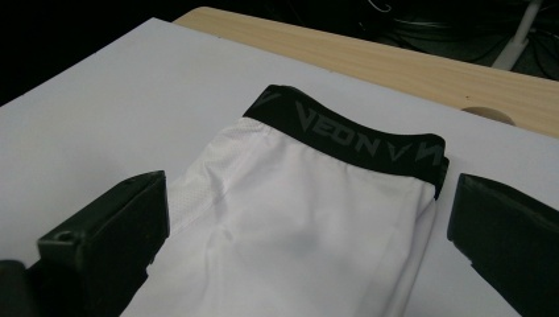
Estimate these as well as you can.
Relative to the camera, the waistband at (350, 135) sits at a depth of 21 centimeters.
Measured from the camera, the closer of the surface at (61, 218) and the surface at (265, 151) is the surface at (265, 151).
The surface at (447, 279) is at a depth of 16 centimeters.
